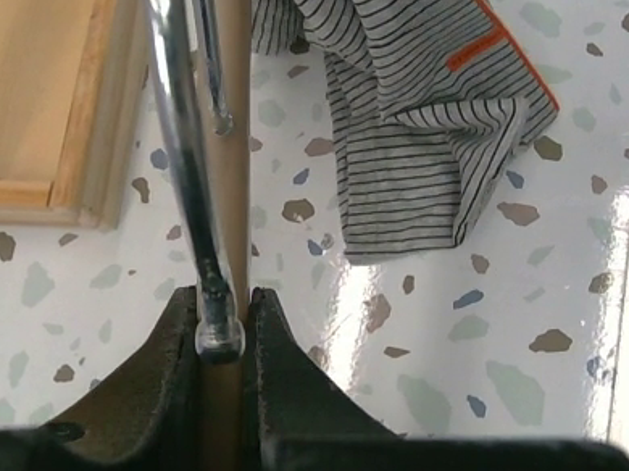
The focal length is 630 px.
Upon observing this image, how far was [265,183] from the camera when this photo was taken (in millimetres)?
375

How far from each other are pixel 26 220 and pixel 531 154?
29.9 cm

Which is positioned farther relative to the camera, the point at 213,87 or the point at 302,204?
the point at 302,204

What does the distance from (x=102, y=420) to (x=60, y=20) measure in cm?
43.4

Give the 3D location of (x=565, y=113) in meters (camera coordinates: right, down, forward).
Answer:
(0.136, -0.067, 0.348)

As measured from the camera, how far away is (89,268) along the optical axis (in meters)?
0.39

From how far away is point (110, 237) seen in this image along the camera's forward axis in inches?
15.30

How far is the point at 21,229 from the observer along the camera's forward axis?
1.322ft

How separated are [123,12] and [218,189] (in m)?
0.32

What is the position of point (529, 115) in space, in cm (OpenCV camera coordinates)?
(11.5, -6.5, 34.2)

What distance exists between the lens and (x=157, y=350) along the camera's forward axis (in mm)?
102

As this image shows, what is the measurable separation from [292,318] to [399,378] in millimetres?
65

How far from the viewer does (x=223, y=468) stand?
0.354 ft

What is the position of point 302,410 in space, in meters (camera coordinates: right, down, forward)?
(-0.002, 0.022, 0.080)

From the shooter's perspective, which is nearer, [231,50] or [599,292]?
[231,50]

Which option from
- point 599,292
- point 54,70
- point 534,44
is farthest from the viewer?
point 54,70

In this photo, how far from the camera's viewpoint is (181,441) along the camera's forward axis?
92 mm

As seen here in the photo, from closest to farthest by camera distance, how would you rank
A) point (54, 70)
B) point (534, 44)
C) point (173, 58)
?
point (173, 58) → point (534, 44) → point (54, 70)

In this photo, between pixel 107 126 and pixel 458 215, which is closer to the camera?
pixel 458 215

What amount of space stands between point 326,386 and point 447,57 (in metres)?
0.24

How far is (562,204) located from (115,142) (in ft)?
0.86

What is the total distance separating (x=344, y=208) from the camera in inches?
14.17

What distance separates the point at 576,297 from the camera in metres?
0.32
